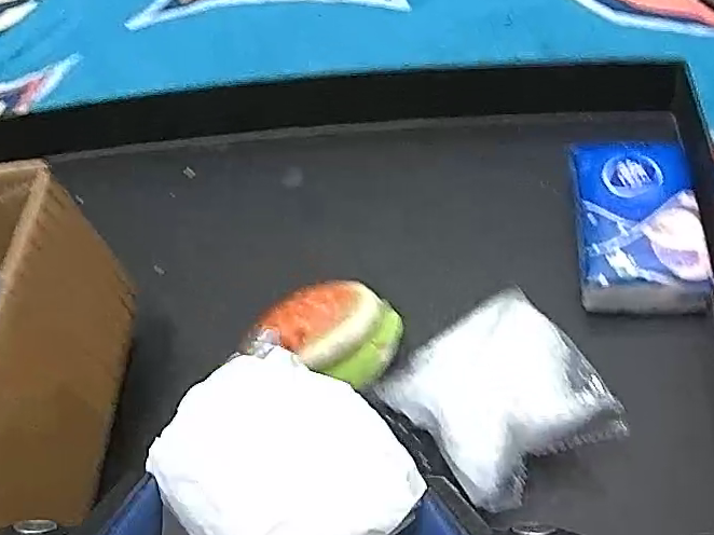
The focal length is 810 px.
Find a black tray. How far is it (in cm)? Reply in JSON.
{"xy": [481, 213], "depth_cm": 34.7}
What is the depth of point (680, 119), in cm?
33.9
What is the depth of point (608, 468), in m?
0.269
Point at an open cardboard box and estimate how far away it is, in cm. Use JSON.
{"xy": [72, 278], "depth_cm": 28.4}
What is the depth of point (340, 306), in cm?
29.1
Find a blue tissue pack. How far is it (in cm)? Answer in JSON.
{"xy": [642, 223], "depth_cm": 29.7}
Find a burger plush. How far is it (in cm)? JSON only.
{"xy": [335, 326], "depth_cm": 28.3}
